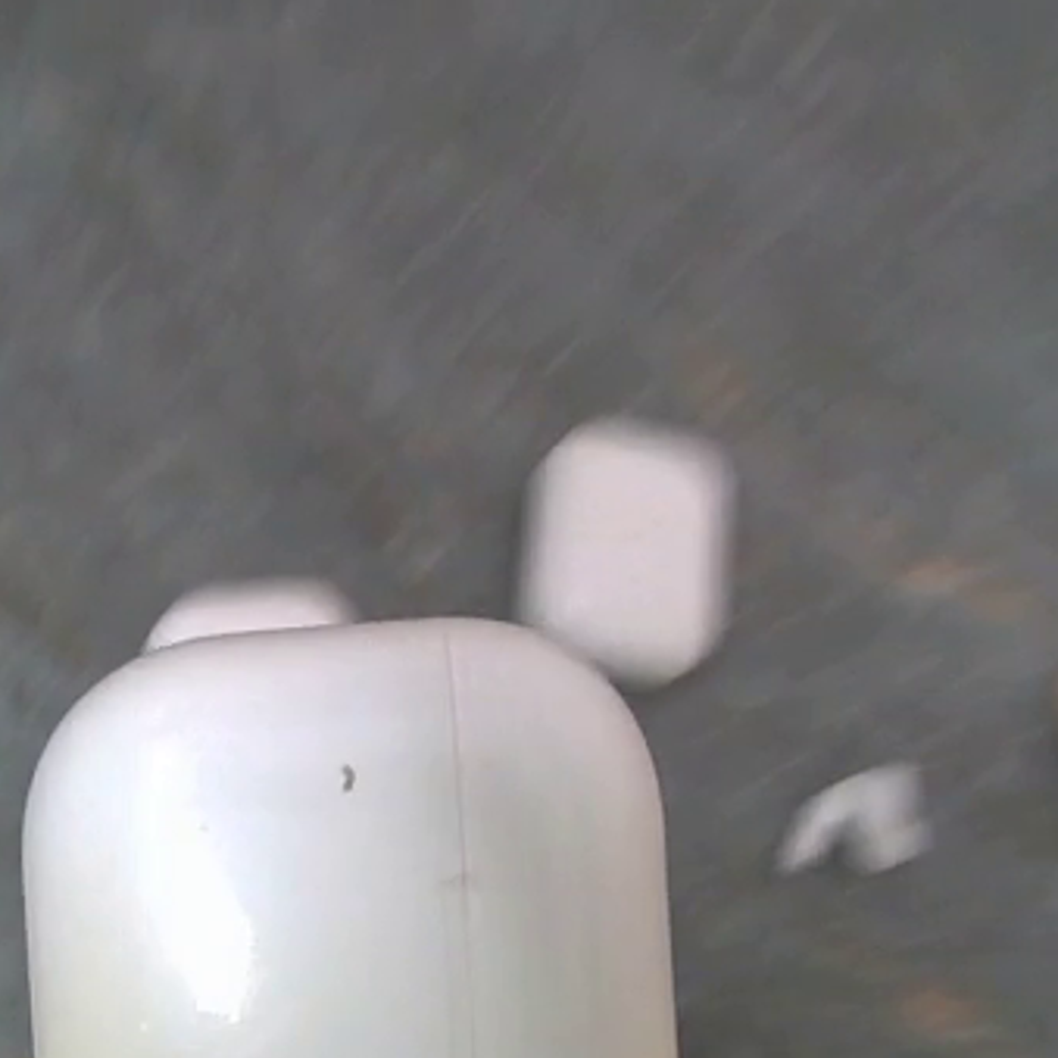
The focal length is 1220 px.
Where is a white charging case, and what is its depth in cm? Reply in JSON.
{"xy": [354, 1022], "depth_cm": 7.4}
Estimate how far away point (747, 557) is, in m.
0.307
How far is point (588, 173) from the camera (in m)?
0.340
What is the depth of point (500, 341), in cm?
31.3
